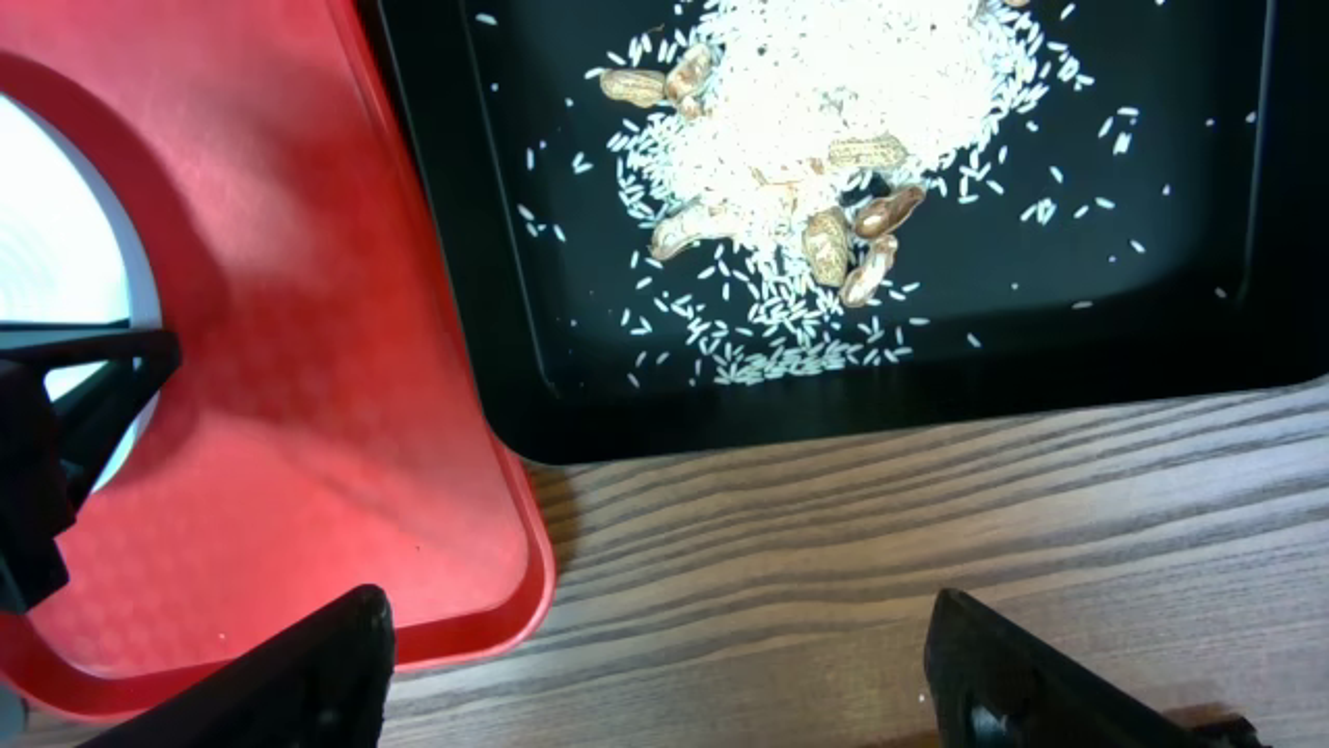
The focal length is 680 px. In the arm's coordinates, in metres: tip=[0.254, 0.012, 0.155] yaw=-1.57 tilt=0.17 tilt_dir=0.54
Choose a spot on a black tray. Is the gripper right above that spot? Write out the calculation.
Black tray: pixel (1197, 61)
Going straight down, the gripper lands at: (699, 345)
Error right in the picture ≈ 0.151 m
Error up in the picture ≈ 0.096 m
Picture right, in the arm's axes = (cos(yaw), sin(yaw)) = (cos(-1.57), sin(-1.57)) = (0.001, -1.000)
Picture up, in the arm's axes = (-sin(yaw), cos(yaw)) = (1.000, 0.001)
Move = error right × picture right + error up × picture up = 0.151 × (0.001, -1.000) + 0.096 × (1.000, 0.001) = (0.096, -0.151) m
Target = tip + move = (0.254, 0.012) + (0.096, -0.151) = (0.350, -0.139) m
Length of the move = √(0.096² + (-0.151)²) = 0.179 m
Lined up (within 0.02 m)? 0.179 ≥ 0.02, so no
